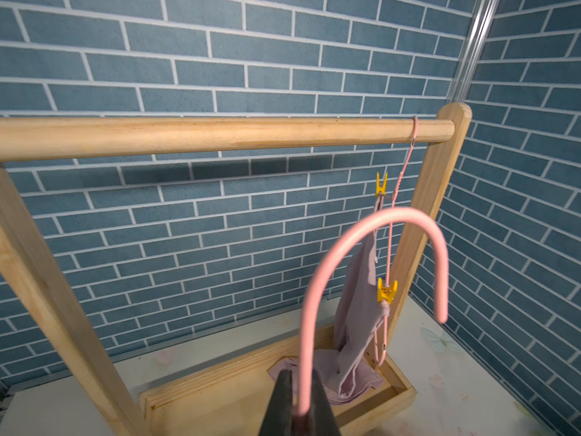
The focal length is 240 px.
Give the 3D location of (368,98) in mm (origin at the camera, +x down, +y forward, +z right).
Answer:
(-261, 587, 185)

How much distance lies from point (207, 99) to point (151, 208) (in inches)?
9.23

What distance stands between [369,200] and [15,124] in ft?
2.303

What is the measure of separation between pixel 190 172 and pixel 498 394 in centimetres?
88.6

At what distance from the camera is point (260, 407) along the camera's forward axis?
51.9 centimetres

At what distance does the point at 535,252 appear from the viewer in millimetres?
550

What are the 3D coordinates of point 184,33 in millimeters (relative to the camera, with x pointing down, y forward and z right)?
(-279, 421, -172)

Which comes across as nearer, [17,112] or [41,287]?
[41,287]

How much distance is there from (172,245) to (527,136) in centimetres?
84.4

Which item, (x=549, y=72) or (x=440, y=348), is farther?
(x=440, y=348)

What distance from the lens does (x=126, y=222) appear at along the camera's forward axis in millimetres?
514

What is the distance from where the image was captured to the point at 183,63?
0.437m

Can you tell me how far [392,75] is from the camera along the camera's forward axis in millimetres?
583

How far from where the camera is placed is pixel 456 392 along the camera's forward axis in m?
0.570

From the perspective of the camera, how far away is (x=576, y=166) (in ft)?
1.575

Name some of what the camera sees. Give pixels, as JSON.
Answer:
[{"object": "pink wire hanger", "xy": [441, 291]}]

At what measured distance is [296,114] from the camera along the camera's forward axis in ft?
1.778
